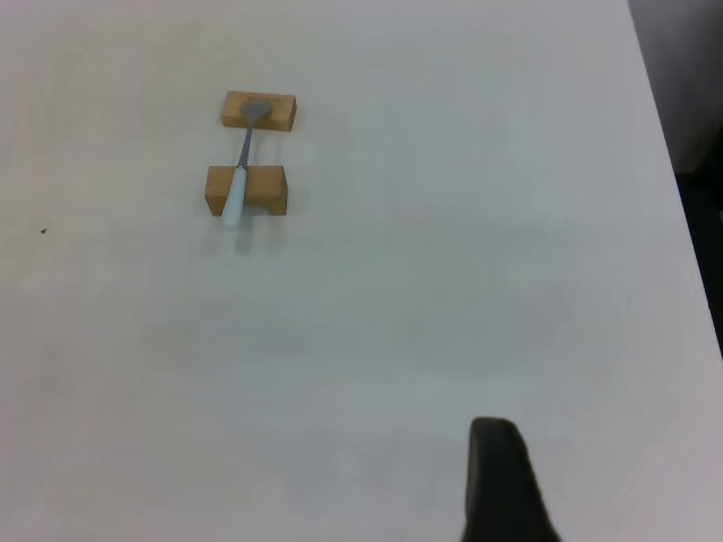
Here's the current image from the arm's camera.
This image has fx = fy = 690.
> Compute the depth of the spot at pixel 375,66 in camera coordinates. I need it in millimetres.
Around 670 mm.
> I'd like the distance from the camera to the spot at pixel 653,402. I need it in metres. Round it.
Around 0.51 m.
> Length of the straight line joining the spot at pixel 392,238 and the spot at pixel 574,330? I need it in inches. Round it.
Around 6 in.
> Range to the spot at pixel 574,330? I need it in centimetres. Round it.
Around 53 cm.
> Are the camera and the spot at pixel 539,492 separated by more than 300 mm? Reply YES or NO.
YES.
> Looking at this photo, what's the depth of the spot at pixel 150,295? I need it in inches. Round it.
Around 22 in.
